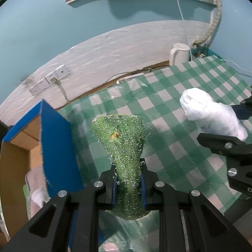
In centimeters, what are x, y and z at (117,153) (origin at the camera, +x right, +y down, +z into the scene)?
(-0.8, 2.3, 9.9)

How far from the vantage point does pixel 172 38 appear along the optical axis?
2.285ft

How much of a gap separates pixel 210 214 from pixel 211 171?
0.623 feet

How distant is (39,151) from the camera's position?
0.29 meters

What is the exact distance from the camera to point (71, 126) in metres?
0.29

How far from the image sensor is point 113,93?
0.31 m

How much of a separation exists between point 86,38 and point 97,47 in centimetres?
9.5

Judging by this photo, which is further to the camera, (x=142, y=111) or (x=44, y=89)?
(x=44, y=89)

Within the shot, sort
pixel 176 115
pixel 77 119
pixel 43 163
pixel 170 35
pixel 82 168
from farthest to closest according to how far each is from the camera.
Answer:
1. pixel 170 35
2. pixel 77 119
3. pixel 176 115
4. pixel 82 168
5. pixel 43 163

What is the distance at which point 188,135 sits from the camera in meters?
0.24

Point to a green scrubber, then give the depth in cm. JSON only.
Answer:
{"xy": [123, 139], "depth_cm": 10.8}

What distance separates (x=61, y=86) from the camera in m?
0.75

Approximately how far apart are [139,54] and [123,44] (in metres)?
0.16

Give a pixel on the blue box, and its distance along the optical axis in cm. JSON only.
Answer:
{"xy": [55, 147], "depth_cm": 18.4}

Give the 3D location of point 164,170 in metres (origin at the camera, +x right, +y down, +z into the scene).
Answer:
(0.073, 0.085, 0.209)

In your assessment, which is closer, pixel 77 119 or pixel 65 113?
pixel 77 119

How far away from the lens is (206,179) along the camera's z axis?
0.578ft

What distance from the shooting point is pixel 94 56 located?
2.203 feet

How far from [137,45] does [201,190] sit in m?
0.88
